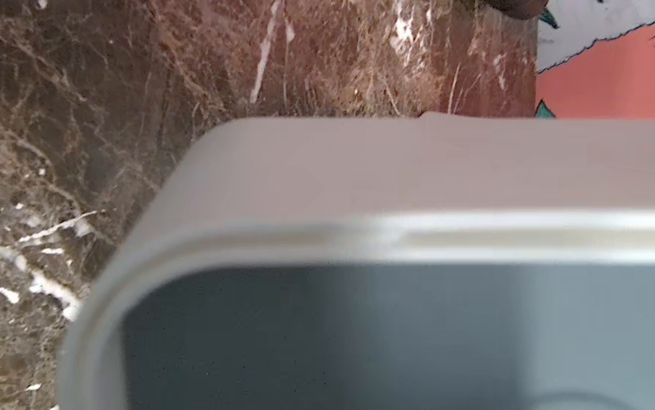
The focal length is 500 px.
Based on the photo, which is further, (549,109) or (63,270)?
(549,109)

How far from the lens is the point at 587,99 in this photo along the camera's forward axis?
1.969 feet

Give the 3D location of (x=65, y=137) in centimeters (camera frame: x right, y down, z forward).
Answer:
(-10.1, -2.4, 18.3)

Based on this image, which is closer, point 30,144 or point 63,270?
point 30,144

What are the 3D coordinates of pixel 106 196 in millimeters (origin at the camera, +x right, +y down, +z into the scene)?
(-94, -4, 202)

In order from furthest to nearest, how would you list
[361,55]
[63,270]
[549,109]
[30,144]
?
[549,109]
[361,55]
[63,270]
[30,144]

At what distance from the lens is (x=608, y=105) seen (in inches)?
23.21

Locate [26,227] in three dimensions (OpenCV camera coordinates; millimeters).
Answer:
(-114, 8, 180)

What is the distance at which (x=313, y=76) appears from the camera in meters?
0.285

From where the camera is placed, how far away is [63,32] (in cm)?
17.4

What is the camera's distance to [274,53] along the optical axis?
25.6 cm

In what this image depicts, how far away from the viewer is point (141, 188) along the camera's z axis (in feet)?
0.705

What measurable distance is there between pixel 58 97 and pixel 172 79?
5.0 cm

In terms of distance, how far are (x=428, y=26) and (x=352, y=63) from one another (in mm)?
90

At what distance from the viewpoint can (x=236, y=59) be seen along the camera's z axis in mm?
239

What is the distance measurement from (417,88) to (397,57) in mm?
38

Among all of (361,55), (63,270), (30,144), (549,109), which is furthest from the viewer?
(549,109)

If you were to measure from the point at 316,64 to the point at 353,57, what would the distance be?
0.036 m

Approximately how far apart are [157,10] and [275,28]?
0.069 meters

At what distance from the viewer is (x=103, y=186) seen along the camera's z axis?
20.0 cm

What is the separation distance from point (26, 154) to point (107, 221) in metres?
0.043

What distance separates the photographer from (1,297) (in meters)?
0.179
